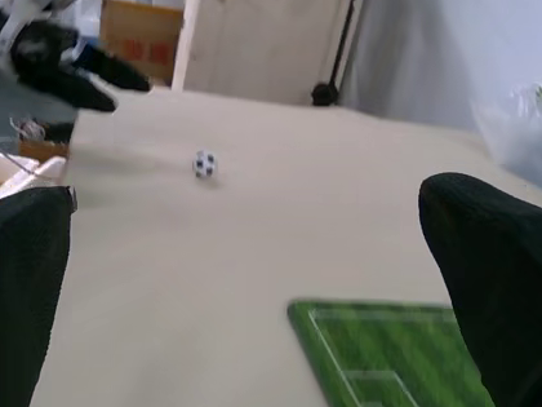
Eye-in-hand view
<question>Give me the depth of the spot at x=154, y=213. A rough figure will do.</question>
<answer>38cm.</answer>
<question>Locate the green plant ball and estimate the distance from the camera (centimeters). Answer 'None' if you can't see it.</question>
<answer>None</answer>
